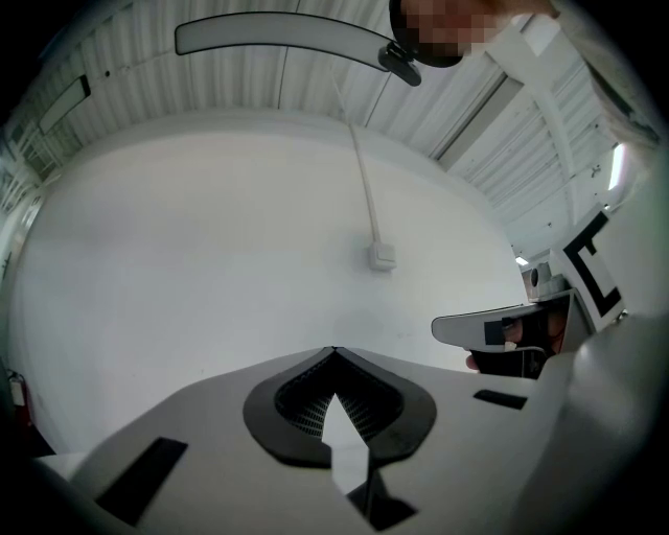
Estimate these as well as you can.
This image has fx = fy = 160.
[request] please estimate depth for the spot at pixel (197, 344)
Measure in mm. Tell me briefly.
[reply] About 303 mm from the camera.
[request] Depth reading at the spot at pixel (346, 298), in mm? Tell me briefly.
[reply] About 463 mm from the camera.
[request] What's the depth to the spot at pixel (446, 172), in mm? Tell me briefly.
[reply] Roughly 1165 mm.
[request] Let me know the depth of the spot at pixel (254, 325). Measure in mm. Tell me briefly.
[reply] 366 mm.
